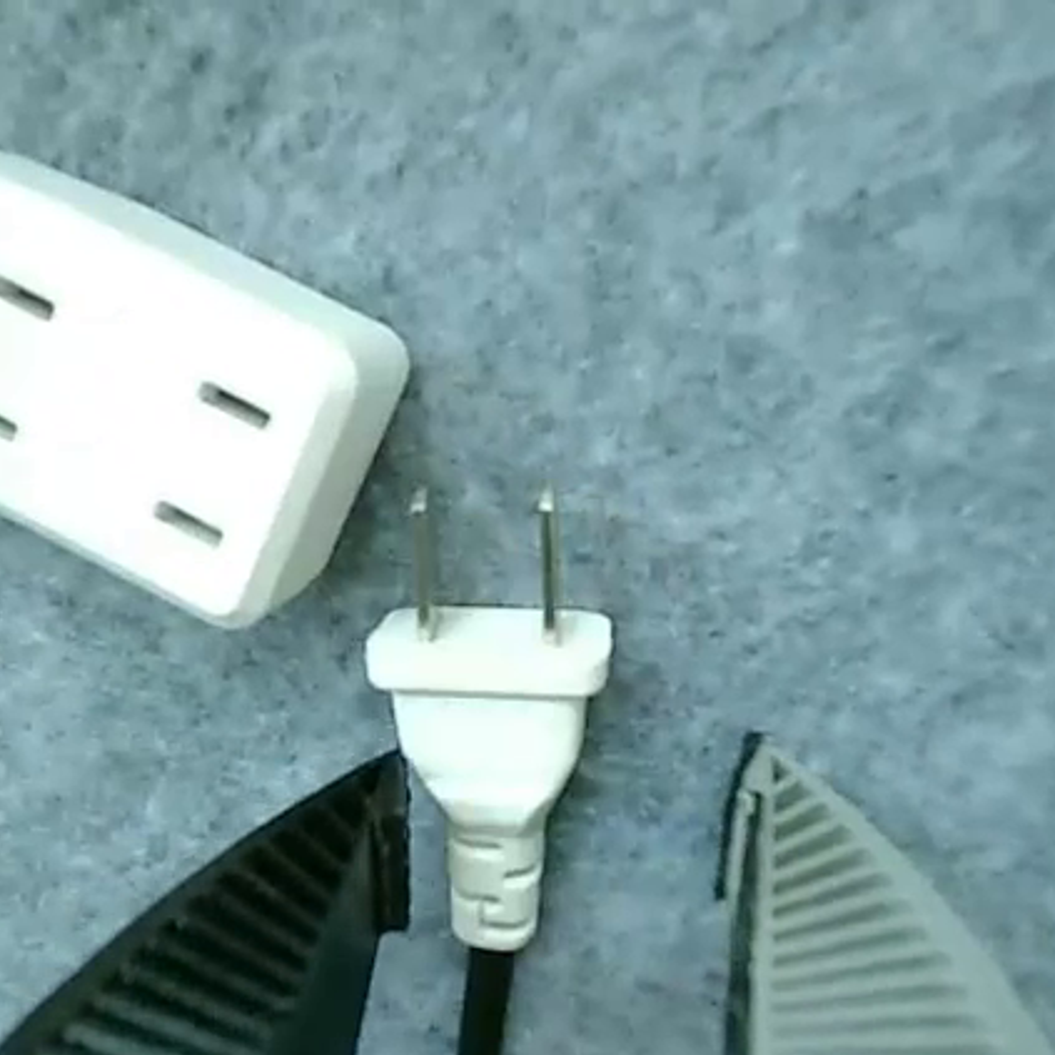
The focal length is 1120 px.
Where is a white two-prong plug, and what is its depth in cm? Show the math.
Location: (492, 684)
Edges: (370, 680), (581, 739)
Apparent size = sqrt((581 - 370)**2 + (739 - 680)**2) = 219 px
Physical size ~ 2.3 cm
Distance from the camera = focal length * physical size / apparent size = 1120 * 2.3 / 219 = 11.8 cm
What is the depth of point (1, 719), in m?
0.142
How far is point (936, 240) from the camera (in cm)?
10.1
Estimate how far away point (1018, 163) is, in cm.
9.8
